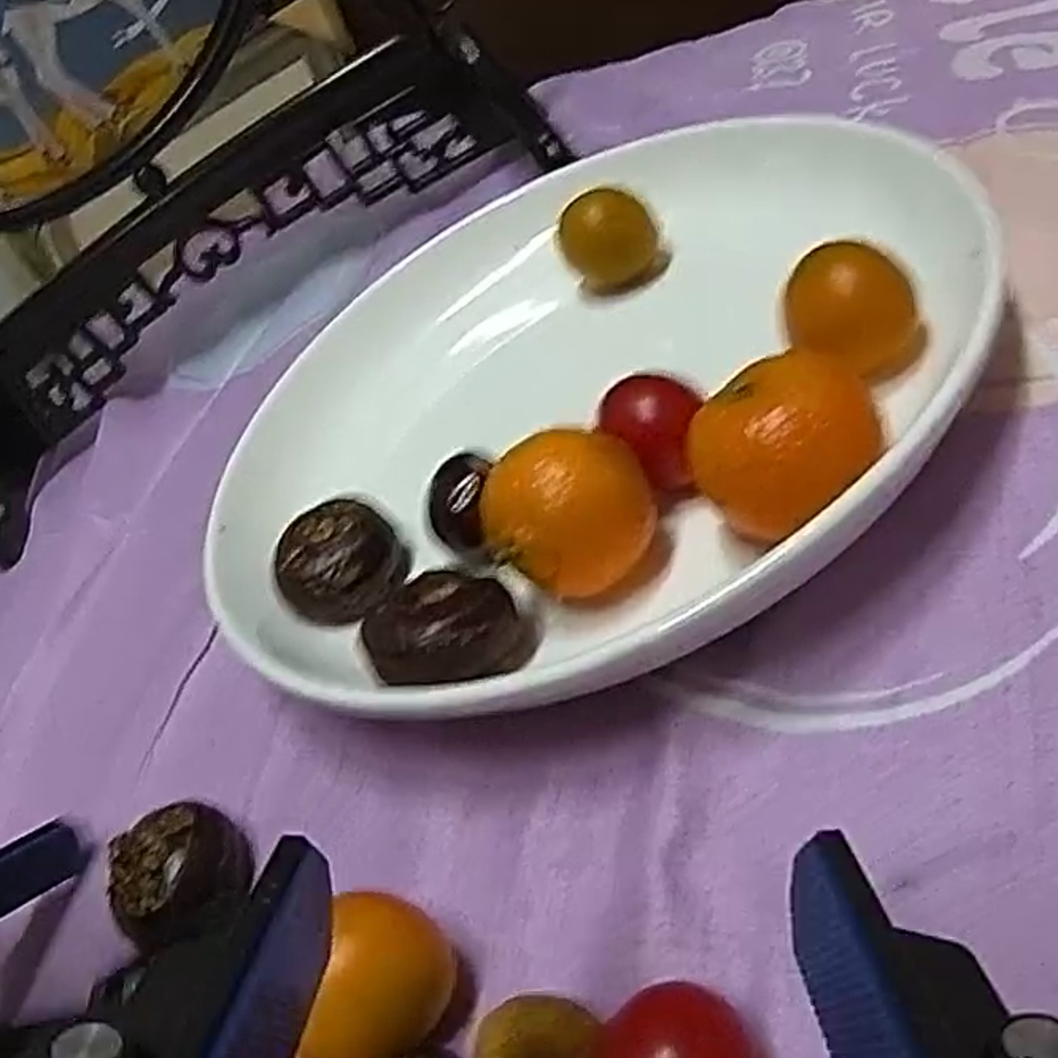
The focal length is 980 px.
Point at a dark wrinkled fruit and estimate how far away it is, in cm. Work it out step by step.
Location: (339, 563)
Edges: (288, 604), (385, 518)
Size in the image = √((385 − 288)² + (604 − 518)²) = 130 px
Physical size ≈ 3.8 cm
Distance from the camera = focal length × physical size ÷ size in the image = 980 × 3.8 ÷ 130 = 28.6 cm
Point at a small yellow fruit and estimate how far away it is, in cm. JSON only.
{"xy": [391, 971], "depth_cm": 17.5}
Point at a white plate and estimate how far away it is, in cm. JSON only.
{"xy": [480, 347], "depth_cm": 35.6}
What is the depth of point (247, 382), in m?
0.474
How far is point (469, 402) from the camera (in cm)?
33.8
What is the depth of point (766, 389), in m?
0.207
